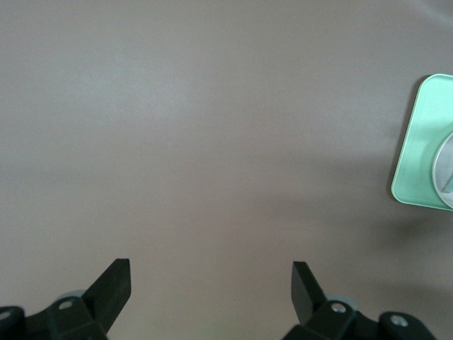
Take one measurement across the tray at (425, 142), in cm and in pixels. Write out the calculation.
Actual size ≈ 25.5 cm
Opposite edges: (422, 83), (422, 205)
Size in the image = 205 - 83 = 122 px
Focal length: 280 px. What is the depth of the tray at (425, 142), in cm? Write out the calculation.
Depth = focal length × actual size / size in the image = 280 × 25.5 / 122 = 58.5 cm
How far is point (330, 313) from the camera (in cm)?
10.2
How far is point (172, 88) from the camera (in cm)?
55.3
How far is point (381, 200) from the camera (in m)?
0.590
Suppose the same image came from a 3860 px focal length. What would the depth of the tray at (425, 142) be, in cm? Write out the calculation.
Depth = focal length × actual size / size in the image = 3860 × 25.5 / 122 = 806.8 cm
